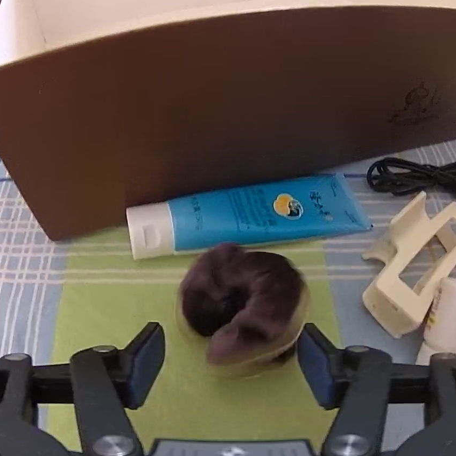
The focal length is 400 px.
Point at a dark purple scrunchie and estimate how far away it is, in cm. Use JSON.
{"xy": [240, 295], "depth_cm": 15.0}
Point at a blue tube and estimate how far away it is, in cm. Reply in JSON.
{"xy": [257, 215], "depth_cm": 22.2}
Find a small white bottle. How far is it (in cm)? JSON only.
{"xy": [451, 316], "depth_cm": 16.3}
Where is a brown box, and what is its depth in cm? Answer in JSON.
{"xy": [240, 106], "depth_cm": 18.1}
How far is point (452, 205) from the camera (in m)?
0.216
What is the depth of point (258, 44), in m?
0.153
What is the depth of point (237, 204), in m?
0.220
